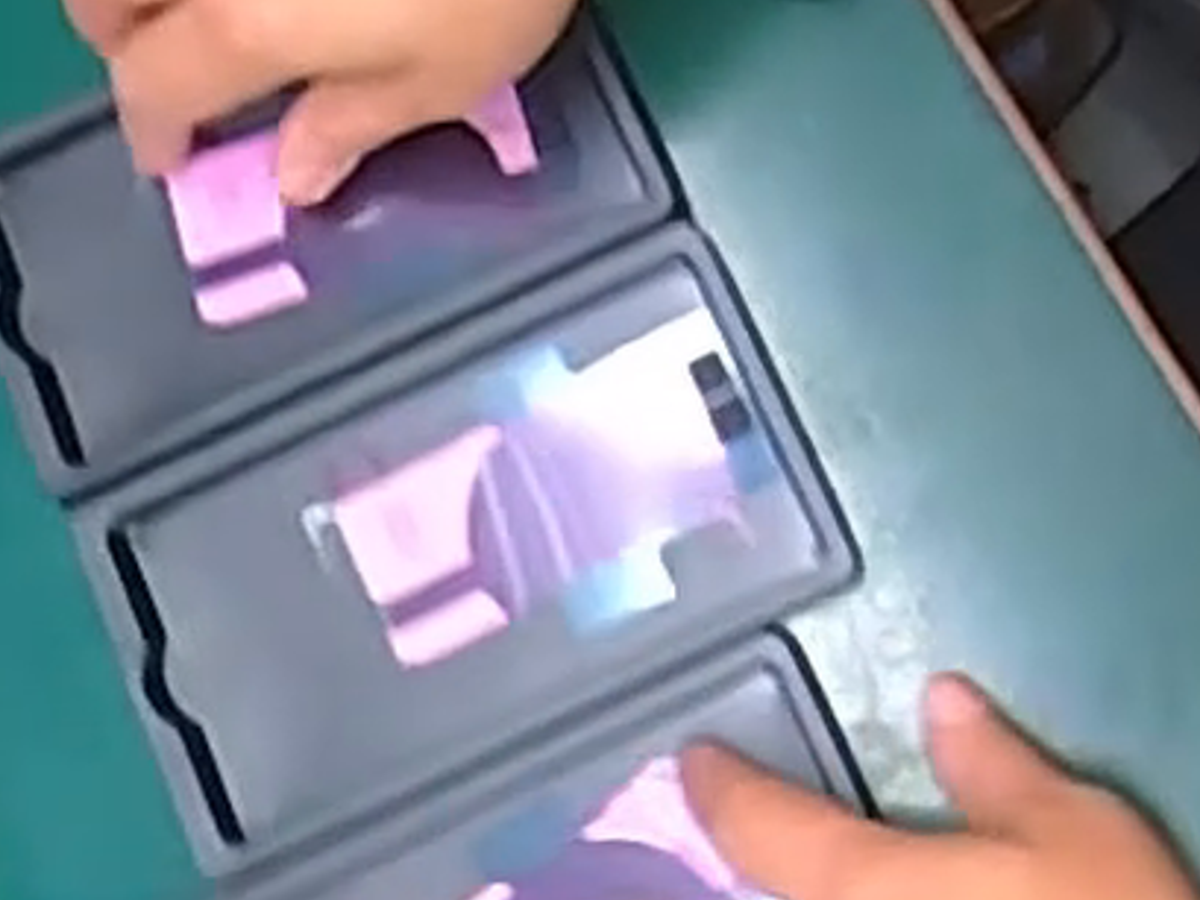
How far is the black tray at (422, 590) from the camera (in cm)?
48.3
